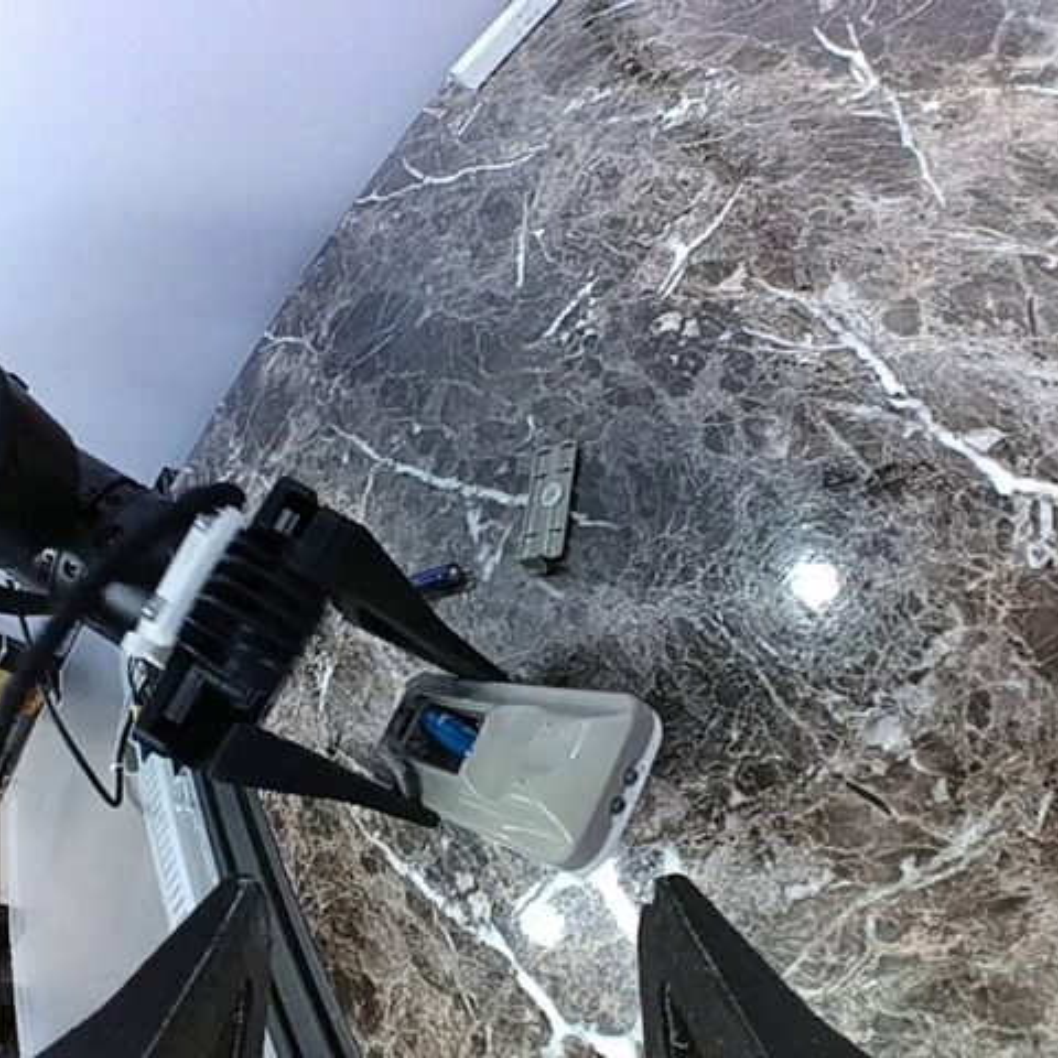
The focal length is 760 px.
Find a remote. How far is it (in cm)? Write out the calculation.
Position in the image: (530, 759)
Endpoints: (485, 839), (539, 687)
Size in the image = sqrt((539 - 485)^2 + (839 - 687)^2) = 161 px
Physical size ≈ 4.8 cm
Depth = focal length * physical size / size in the image = 760 * 4.8 / 161 = 22.7 cm
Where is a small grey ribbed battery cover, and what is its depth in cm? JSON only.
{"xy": [547, 503], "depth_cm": 32.8}
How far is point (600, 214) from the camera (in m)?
0.390
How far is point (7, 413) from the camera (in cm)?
17.5
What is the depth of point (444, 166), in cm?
57.7
